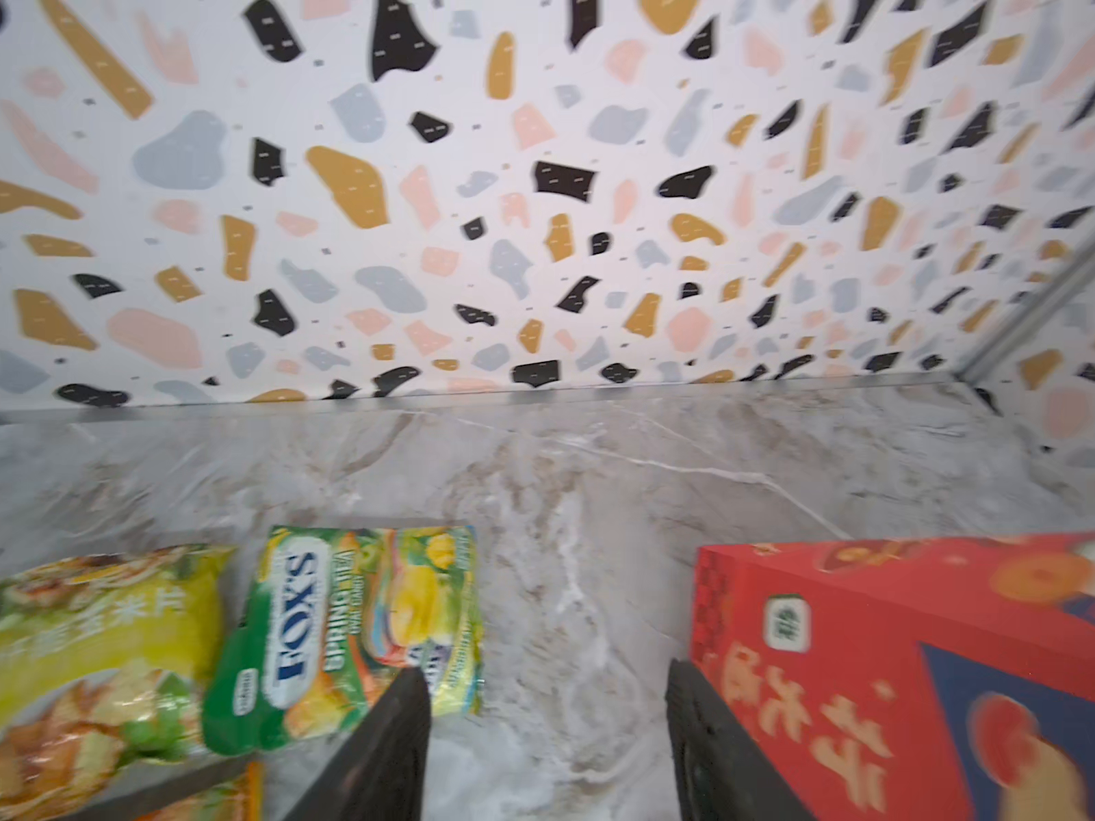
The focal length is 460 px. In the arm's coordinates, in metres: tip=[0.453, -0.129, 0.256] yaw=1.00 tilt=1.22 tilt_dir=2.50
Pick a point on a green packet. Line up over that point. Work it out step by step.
Green packet: pixel (361, 605)
Where the gripper would land: (479, 811)
Gap right in the image ≈ -0.087 m
Gap up in the image ≈ 0.093 m
Image right, in the arm's axes = (cos(yaw), sin(yaw)) = (cos(1.00), sin(1.00)) = (0.540, 0.841)
Image up, in the arm's axes = (-sin(yaw), cos(yaw)) = (-0.841, 0.540)
Move = gap right × image right + gap up × image up = -0.087 × (0.540, 0.841) + 0.093 × (-0.841, 0.540) = (-0.125, -0.023) m
New position = tip + move = (0.453, -0.129) + (-0.125, -0.023) = (0.328, -0.152) m
Length of the move = √((-0.125)² + (-0.023)²) = 0.127 m
Lined up to begin with (within 0.02 m)? 0.127 ≥ 0.02, so no
